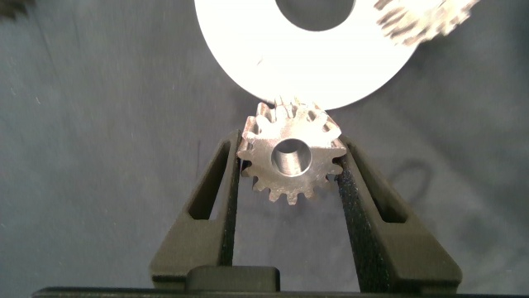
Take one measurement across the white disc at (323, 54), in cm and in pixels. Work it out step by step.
Actual span ~ 11.9 cm
Edge pixels: (213, 54), (410, 54)
Span in the image = 410 - 213 = 197 px
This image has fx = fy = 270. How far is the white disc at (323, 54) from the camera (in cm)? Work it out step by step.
Distance from the camera = focal length * actual span / span in the image = 270 * 11.9 / 197 = 16.3 cm
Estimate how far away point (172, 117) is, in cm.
17.3
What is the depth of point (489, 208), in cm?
19.4
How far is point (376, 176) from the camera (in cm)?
9.2
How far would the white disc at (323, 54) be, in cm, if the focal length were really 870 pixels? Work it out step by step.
Distance from the camera = focal length * actual span / span in the image = 870 * 11.9 / 197 = 52.6 cm
